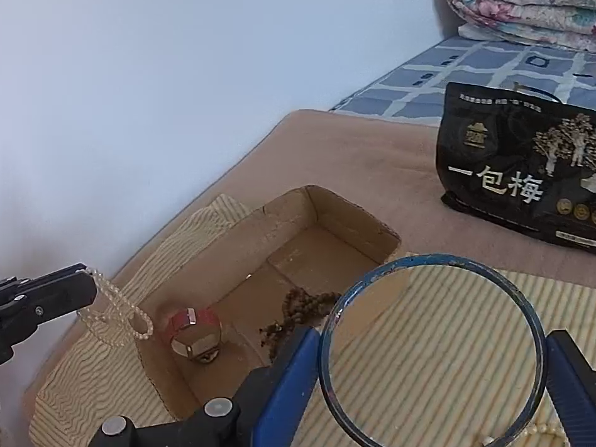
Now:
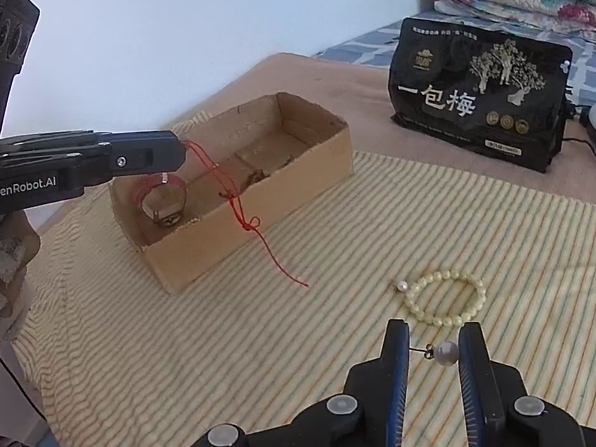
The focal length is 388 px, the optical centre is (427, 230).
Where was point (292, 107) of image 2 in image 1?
[328, 203]
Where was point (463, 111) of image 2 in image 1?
[528, 197]
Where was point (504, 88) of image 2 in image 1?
[576, 171]
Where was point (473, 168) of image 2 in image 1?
[546, 270]
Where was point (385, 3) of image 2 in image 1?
[405, 34]
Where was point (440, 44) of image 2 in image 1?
[495, 117]
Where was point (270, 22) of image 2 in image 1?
[285, 76]
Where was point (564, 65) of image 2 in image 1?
out of view
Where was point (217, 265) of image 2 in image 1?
hidden
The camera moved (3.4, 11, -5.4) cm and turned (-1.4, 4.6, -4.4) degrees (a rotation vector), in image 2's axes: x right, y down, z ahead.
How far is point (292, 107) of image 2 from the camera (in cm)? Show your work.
Same point in image 1: (328, 203)
Lens distortion: too large to triangulate
Estimated depth ≈ 46.6 cm
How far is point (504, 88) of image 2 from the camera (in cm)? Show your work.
Same point in image 1: (576, 171)
Lens distortion: too large to triangulate
Estimated depth ≈ 43.2 cm
